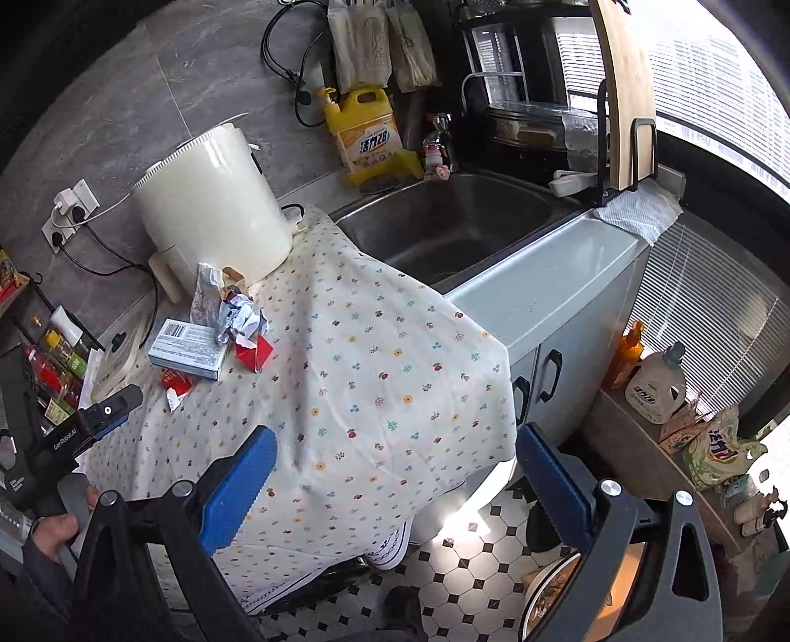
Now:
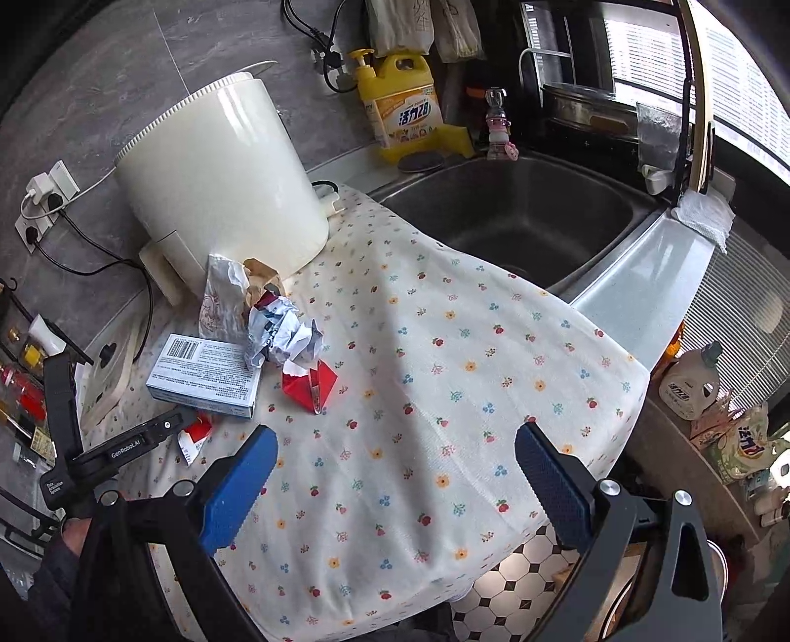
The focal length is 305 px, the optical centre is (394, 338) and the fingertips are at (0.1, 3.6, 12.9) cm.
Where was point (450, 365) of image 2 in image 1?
[339, 338]
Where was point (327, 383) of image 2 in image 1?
[265, 352]
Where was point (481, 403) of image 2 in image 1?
[352, 363]
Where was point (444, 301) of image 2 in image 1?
[348, 295]
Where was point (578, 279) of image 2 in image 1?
[471, 273]
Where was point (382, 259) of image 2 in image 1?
[317, 267]
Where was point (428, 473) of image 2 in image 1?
[307, 406]
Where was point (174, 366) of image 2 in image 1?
[168, 342]
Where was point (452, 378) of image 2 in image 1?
[338, 346]
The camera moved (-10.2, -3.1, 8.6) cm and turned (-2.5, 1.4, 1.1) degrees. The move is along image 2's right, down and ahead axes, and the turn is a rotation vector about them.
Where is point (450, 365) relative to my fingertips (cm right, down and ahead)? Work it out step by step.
Same point in image 1: (339, 338)
Lens distortion: small
With the camera's turn undone = (339, 338) rotated by (2.5, -1.4, -1.1) degrees = (331, 326)
Disparity in x = 331 - 450 = -119 px
Pixels from centre = 331 - 394 = -63 px
Depth = (focal length * move right - pixels from centre * move ahead) / disparity = (305 * (-10.2) - (-63) * 8.6) / (-119) = (-3111 - (-541.8)) / (-119) = -2569.2 / (-119) = 21.6 cm
Right of the camera = (x - centre x) * depth / focal length = (450 - 394) * 21.6 / 305 = 4.0 cm
Down from the camera = (y - centre y) * depth / focal length = (365 - 338) * 21.6 / 305 = 1.9 cm
From the fingertips = (right, down, depth) - fingertips = (4.0, 1.9, 21.6) - (0.1, 3.6, 12.9) = (3.9, -1.7, 8.7) cm
Between the fingers? no
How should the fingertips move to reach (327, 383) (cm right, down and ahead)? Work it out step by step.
Same point in image 1: (265, 352)
Lens distortion: too large to triangulate
Depth by eye: about 23.3 cm
Right of the camera = (x - centre x) * depth / focal length = (327 - 394) * 23.3 / 305 = -5.1 cm
Down from the camera = (y - centre y) * depth / focal length = (383 - 338) * 23.3 / 305 = 3.4 cm
From the fingertips = (right, down, depth) - fingertips = (-5.1, 3.4, 23.3) - (0.1, 3.6, 12.9) = (-5.2, -0.2, 10.4) cm
Between the fingers? no
